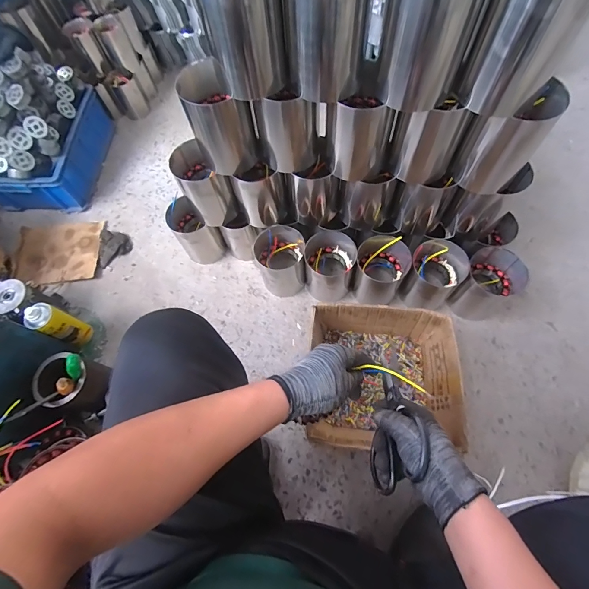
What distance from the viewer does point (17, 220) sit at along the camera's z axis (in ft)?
3.616

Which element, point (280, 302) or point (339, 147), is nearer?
point (339, 147)

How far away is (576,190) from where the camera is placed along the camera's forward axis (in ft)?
3.285

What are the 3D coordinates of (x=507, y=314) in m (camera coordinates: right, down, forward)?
(0.544, 0.051, 0.878)

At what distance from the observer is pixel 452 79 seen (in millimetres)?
504

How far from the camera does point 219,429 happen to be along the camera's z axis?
360 mm

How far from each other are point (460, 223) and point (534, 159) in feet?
1.713

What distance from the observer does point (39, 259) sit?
1038 mm

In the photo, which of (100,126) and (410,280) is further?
(100,126)

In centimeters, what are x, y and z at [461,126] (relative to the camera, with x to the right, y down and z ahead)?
(27.5, -27.6, 56.6)

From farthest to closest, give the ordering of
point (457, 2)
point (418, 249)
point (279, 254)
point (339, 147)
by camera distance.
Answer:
point (279, 254) > point (418, 249) > point (339, 147) > point (457, 2)

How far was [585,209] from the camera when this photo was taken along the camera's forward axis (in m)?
0.976

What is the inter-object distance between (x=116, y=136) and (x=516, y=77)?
117.5 centimetres

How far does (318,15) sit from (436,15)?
0.151 m

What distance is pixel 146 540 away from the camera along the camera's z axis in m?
0.379

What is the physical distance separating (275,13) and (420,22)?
0.643 ft

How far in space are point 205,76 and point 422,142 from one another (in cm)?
40.4

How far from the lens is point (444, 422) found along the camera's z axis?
0.698 meters

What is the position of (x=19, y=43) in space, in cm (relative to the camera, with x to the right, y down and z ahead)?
(-68.4, -62.4, 85.5)

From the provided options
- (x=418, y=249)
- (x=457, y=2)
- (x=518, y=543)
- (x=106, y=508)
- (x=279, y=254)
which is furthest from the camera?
(x=279, y=254)

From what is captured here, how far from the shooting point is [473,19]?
1.418 ft

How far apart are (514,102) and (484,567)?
0.589 meters
